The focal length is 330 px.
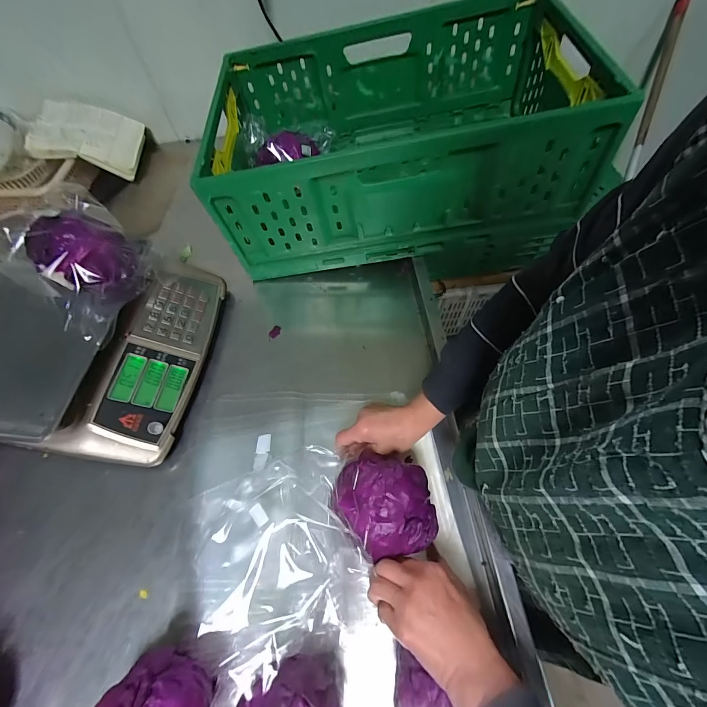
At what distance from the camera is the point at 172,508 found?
465 millimetres

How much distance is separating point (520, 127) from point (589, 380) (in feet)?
1.244

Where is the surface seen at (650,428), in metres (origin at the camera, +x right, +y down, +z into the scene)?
(0.130, 0.033, 0.147)

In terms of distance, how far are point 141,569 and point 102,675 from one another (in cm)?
10.3

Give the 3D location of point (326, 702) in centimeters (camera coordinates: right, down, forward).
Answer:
(-2.5, 33.0, 31.8)

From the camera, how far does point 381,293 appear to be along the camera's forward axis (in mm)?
725

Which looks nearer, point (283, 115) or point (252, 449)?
point (252, 449)

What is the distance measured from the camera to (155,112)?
856mm

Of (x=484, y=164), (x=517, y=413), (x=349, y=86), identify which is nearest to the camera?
(x=517, y=413)

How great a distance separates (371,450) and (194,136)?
0.983 m

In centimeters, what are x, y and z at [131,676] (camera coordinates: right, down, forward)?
(-21.6, 31.3, 32.5)

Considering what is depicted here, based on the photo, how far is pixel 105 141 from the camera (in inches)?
28.13

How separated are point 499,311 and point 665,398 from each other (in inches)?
8.98

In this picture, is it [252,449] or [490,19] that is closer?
[252,449]

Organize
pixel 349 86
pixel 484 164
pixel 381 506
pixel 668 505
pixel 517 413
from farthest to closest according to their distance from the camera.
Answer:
1. pixel 349 86
2. pixel 484 164
3. pixel 381 506
4. pixel 517 413
5. pixel 668 505

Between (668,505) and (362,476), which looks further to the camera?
(362,476)

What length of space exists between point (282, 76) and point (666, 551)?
910 mm

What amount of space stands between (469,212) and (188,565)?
2.133ft

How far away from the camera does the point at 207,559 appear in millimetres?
434

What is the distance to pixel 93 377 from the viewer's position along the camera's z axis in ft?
1.560

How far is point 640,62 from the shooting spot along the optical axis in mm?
801

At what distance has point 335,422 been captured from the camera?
51.4 cm

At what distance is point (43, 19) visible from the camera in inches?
27.72
